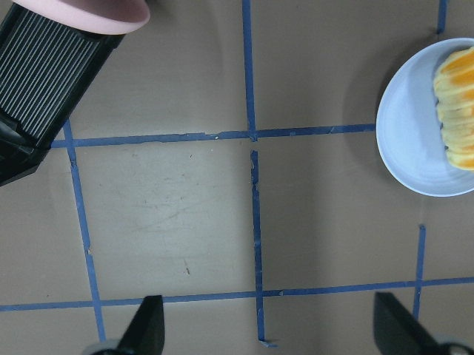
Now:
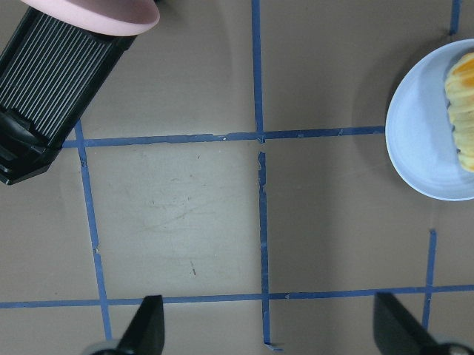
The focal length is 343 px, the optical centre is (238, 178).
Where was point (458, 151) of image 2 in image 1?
[446, 148]
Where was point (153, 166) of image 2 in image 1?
[145, 165]
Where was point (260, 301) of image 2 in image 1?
[254, 298]
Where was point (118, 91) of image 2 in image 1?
[107, 90]
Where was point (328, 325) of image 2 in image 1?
[321, 320]
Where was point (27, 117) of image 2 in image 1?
[13, 116]
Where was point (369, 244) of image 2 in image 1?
[361, 240]
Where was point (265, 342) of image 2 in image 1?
[260, 338]
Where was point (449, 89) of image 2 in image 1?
[438, 87]
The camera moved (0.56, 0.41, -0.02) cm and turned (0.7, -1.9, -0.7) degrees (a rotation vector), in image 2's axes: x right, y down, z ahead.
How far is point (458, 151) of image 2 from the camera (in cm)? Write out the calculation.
In image 1: (446, 148)
Lens distortion: small
Without the rotation = (446, 148) rotated by (-0.7, 1.9, 0.7) degrees = (462, 154)
Shift in x = 462 - 458 = 4 px, too small to triangulate
Depth by eye ≈ 45.3 cm
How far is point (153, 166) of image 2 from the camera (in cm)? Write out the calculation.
In image 1: (145, 165)
Lens distortion: small
Without the rotation = (145, 165) rotated by (-0.7, 1.9, 0.7) degrees = (157, 168)
Shift in x = 157 - 153 = 4 px, too small to triangulate
Depth by eye ≈ 46.4 cm
